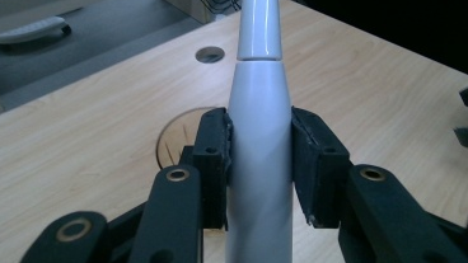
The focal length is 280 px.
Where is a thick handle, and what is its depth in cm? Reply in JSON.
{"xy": [258, 154], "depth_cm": 9.1}
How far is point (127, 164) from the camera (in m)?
0.320
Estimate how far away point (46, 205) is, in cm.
28.9
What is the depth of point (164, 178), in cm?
6.9
